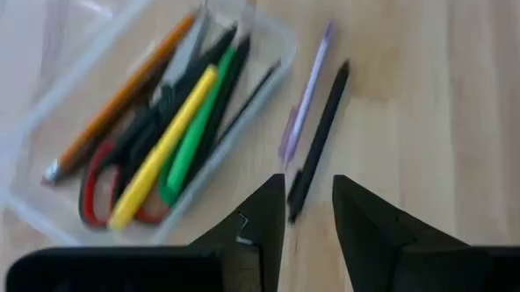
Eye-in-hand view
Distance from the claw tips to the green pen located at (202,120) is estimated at 5.8 in.
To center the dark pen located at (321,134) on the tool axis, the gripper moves 0.8 in to the right and 1.0 in down.
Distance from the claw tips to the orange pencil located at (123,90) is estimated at 8.1 in.
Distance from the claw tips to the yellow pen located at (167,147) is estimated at 5.9 in.
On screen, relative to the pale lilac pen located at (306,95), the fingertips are lower.
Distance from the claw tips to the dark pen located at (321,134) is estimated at 5.4 in.
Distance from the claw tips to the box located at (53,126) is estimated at 9.6 in.
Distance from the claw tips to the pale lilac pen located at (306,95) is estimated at 6.1 in.
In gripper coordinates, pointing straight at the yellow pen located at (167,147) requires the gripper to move down.
